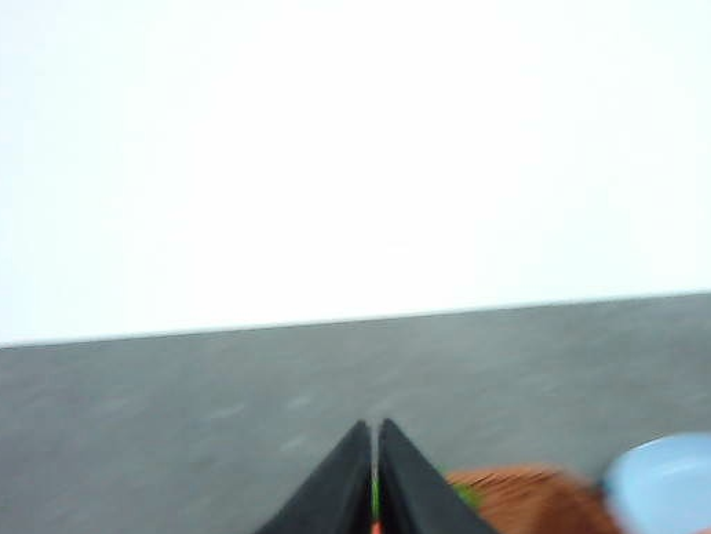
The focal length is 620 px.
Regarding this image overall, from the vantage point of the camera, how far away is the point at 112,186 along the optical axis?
71.4cm

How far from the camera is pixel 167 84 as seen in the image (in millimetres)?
693

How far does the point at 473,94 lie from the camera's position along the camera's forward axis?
777 mm

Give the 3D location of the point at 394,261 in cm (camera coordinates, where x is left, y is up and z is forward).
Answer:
(-5.2, 0.7, 83.1)

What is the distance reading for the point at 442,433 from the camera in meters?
0.586

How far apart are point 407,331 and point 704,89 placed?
53.2 cm

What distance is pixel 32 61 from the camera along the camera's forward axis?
0.657 metres

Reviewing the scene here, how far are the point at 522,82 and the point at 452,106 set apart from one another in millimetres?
97

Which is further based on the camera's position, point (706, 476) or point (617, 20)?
point (617, 20)

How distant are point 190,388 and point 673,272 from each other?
0.737 m

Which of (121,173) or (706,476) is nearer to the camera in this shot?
(706,476)

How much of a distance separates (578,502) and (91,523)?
1.149ft

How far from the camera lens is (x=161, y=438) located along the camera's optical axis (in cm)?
57.7

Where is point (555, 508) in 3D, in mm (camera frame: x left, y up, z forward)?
(-137, -165, 420)

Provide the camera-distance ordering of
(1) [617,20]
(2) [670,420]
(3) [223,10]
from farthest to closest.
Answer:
(1) [617,20], (3) [223,10], (2) [670,420]

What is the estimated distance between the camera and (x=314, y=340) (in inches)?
30.71

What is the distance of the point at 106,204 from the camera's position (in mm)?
719

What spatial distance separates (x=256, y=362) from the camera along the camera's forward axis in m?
0.723

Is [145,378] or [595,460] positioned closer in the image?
[595,460]

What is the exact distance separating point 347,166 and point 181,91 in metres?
0.205

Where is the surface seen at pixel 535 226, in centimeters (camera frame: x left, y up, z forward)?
(-25.1, 5.6, 86.6)

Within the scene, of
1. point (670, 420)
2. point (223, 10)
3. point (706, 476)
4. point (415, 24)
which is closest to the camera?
point (706, 476)

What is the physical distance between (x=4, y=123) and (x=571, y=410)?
0.653m
